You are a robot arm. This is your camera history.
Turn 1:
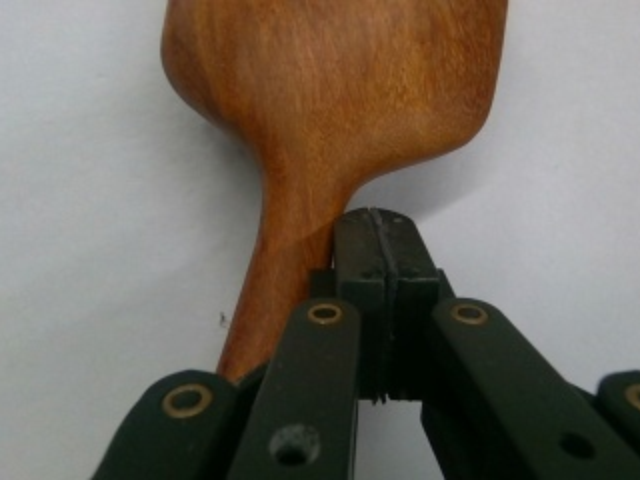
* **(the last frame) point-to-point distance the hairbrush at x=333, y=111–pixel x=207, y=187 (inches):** 2.1
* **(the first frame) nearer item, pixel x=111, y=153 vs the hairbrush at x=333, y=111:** hairbrush at x=333, y=111
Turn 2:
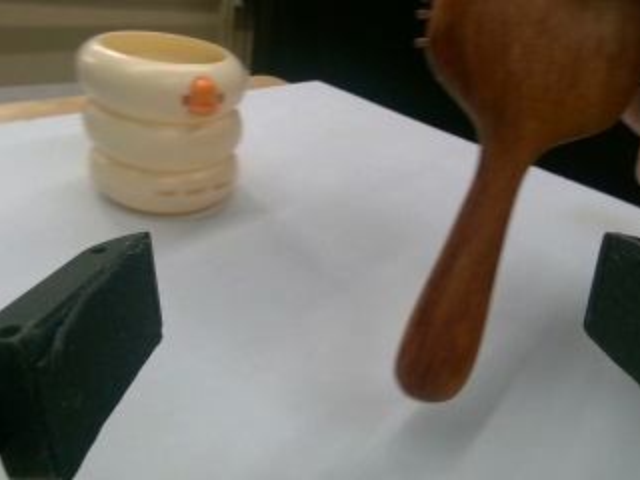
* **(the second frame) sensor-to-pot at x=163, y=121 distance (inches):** 10.2
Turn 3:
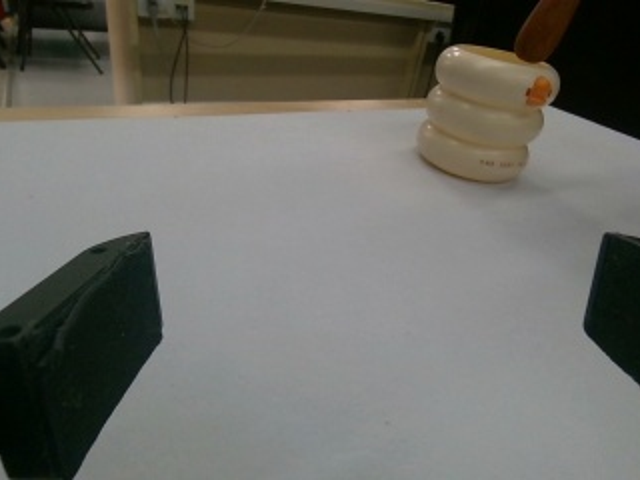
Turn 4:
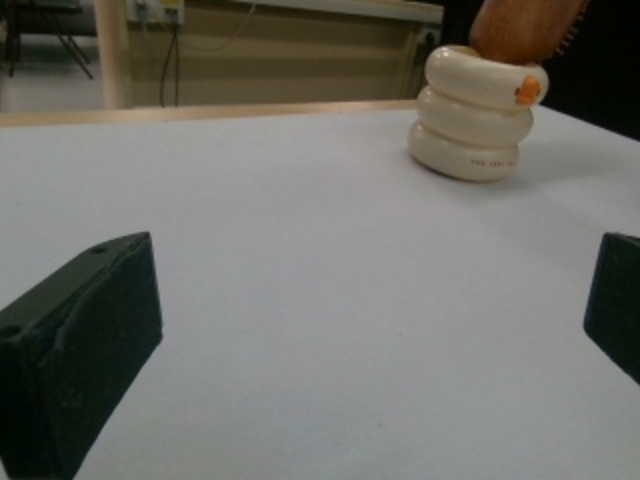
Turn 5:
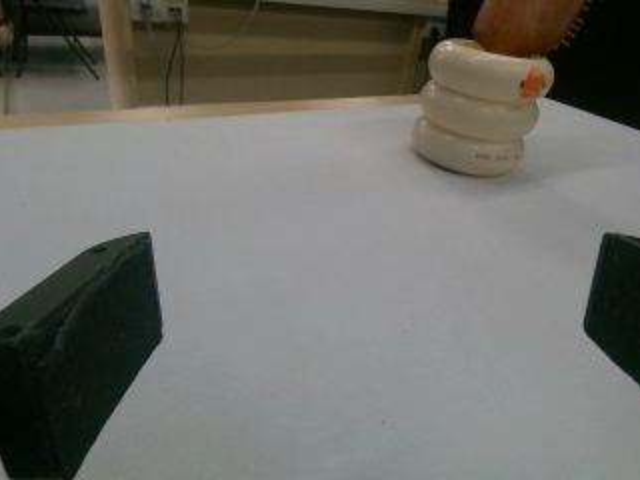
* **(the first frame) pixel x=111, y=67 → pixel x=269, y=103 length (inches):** 3.1
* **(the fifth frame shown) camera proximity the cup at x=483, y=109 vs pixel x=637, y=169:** cup at x=483, y=109
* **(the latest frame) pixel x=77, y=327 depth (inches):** 2.6
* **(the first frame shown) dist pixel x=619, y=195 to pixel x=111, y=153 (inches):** 6.2
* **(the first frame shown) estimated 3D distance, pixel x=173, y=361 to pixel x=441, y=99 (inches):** 3.5
